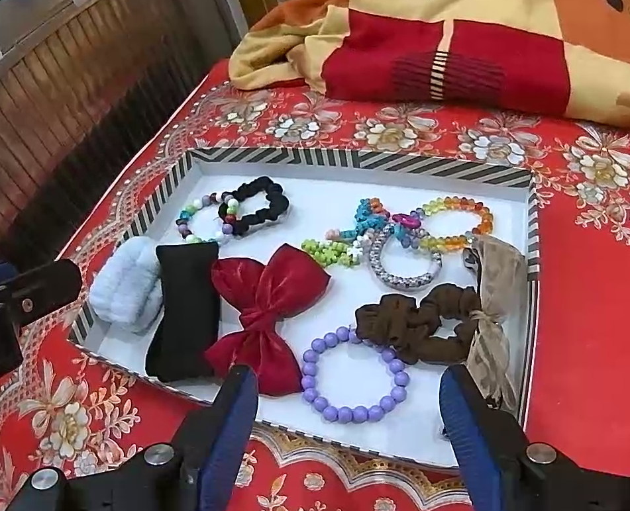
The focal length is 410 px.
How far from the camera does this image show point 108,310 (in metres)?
0.290

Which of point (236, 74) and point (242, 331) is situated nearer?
point (242, 331)

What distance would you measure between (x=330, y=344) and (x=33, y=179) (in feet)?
1.585

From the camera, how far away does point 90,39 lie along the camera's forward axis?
0.486 metres

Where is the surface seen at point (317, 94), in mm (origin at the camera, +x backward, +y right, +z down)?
(-480, 1, -199)

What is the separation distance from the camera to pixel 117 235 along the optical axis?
410 millimetres

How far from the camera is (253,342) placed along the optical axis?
0.883ft

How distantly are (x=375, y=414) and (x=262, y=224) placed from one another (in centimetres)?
19.6

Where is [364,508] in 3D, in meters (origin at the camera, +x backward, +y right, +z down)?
(-0.205, 0.027, 0.148)

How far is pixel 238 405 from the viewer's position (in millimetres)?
101

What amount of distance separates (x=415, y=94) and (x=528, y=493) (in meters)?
0.420

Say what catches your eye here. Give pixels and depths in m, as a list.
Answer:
- white striped-rim tray [534, 224]: 0.255 m

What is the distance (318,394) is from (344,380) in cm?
1.9

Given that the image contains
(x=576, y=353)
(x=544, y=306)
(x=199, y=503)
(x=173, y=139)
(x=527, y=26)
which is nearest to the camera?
(x=199, y=503)

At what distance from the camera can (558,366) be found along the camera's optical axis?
8.89 inches

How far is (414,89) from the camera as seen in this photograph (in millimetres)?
405

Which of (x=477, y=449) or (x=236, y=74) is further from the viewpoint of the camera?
(x=236, y=74)

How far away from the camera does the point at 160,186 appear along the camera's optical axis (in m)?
0.375
